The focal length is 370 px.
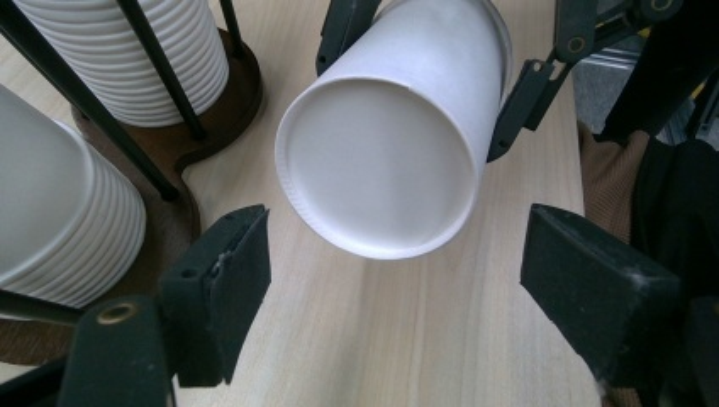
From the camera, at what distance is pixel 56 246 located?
0.418ft

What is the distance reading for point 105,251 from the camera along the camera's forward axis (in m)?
0.150

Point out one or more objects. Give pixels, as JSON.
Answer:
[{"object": "wire posts", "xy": [161, 66]}]

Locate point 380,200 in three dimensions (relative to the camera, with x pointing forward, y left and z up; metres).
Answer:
(0.102, -0.006, 0.001)

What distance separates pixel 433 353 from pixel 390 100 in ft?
0.420

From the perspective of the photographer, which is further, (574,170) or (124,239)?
(574,170)

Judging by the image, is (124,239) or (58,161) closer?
(58,161)

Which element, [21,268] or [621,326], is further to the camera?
[21,268]

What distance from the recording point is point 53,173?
123 mm

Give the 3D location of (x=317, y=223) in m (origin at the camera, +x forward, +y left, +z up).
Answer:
(0.110, 0.013, -0.006)

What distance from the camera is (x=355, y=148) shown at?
96mm

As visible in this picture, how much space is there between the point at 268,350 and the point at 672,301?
15.0cm

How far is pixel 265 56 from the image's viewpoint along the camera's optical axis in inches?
9.75

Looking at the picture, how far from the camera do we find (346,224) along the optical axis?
0.355 feet

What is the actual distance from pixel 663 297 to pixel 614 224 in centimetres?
27.6

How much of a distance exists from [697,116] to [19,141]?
147.2 cm

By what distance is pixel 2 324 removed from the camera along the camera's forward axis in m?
0.153

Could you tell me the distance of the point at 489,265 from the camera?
190 mm
